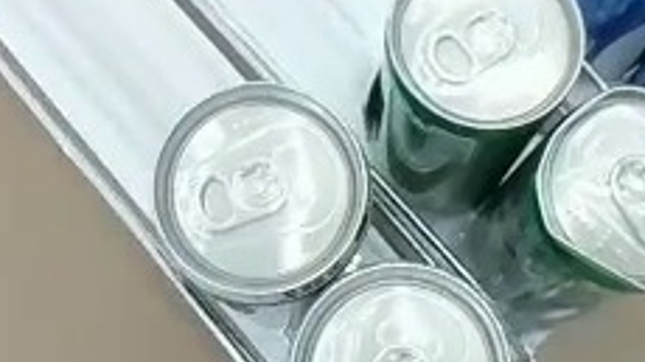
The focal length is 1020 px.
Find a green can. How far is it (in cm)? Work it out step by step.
Position in the image: (486, 43)
Edge pixels: (390, 13), (535, 128)
Size in pixels = √((535 − 390)² + (128 − 13)²) = 185 px
Physical size ≈ 4.8 cm
Distance = focal length × physical size ÷ size in pixels = 1020 × 4.8 ÷ 185 = 26.5 cm
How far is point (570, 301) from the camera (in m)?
0.303
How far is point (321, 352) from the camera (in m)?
0.246
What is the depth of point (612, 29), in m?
0.313
